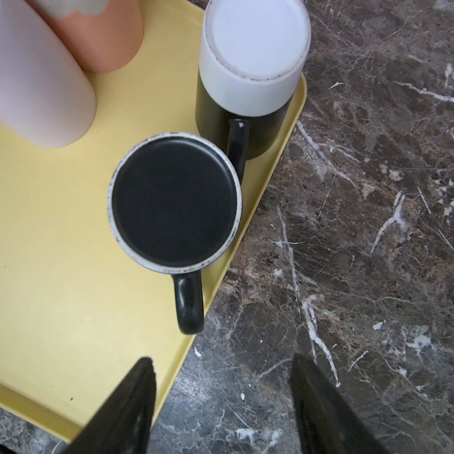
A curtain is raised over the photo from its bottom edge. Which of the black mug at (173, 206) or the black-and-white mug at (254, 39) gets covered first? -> the black mug
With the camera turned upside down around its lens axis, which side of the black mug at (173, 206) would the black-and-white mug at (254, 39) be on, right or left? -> left
